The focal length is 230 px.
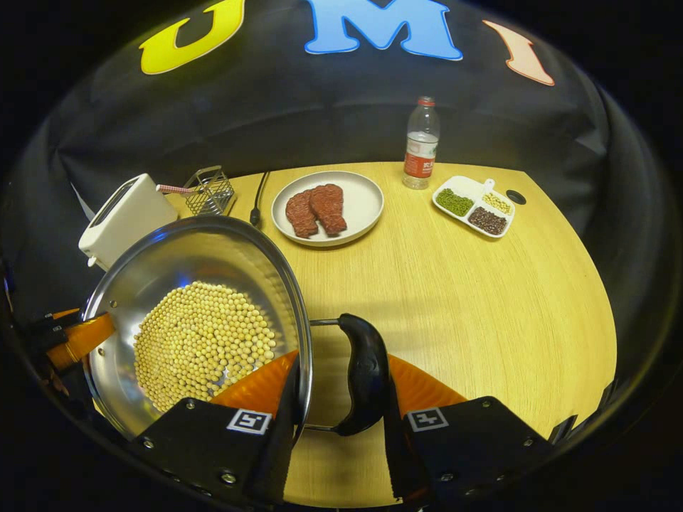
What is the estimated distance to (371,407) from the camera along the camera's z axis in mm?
88

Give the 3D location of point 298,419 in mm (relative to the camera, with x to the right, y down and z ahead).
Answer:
(-19, 86, 79)

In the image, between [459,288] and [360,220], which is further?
[360,220]

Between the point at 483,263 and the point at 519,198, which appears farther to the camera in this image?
the point at 519,198

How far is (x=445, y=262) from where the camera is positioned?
1.083ft

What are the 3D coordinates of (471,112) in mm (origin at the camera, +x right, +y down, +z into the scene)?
(320, -398, 382)

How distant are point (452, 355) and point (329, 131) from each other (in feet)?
1.82

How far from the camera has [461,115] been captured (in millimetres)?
396

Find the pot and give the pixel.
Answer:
(191, 249)

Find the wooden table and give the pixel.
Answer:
(482, 299)

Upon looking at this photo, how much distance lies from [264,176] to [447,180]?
0.43 metres

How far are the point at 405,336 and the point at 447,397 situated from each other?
200 mm

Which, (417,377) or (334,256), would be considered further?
(334,256)

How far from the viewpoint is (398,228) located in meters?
0.39

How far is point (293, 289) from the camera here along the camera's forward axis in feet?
0.42

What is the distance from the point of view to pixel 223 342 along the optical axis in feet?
0.56

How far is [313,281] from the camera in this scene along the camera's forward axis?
13.28 inches

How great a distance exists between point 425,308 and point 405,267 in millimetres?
77

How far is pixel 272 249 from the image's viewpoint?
5.92 inches
